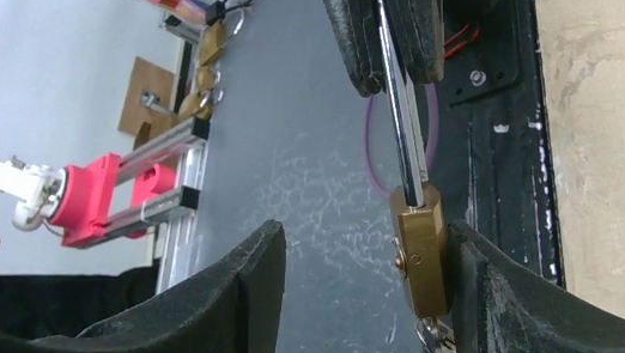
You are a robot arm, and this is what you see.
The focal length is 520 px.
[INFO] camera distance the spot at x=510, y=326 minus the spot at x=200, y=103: -72.7 centimeters
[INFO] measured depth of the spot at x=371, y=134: 51.4 centimeters
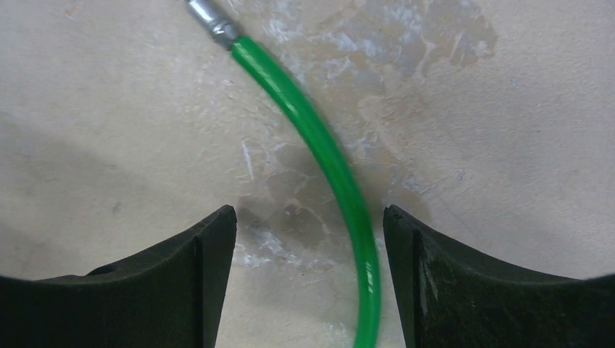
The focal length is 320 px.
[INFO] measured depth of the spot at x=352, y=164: 15.0 centimeters
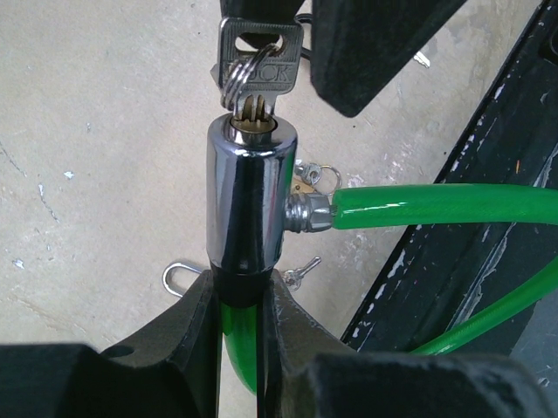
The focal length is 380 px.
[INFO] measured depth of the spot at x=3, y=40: 25.6 centimeters
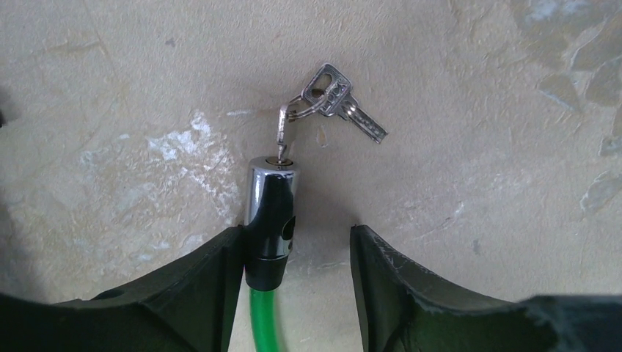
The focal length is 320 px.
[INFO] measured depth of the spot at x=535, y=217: 15.0 centimeters
